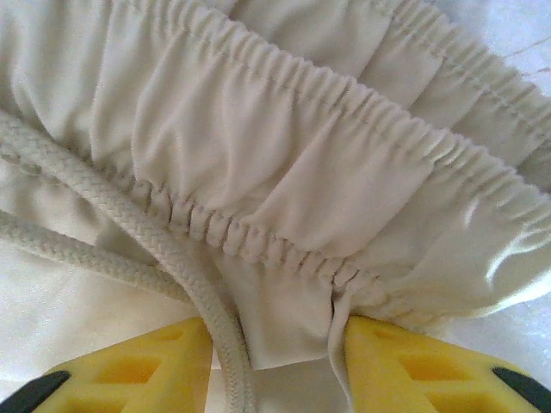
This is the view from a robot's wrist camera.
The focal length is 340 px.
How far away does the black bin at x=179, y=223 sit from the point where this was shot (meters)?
I can't spot any black bin.
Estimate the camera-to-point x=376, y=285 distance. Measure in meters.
Approx. 0.080 m
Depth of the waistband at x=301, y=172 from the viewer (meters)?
Approx. 0.071 m
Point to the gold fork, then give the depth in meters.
This image doesn't seem to have a gold fork in it.
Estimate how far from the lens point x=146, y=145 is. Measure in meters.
Approx. 0.073 m
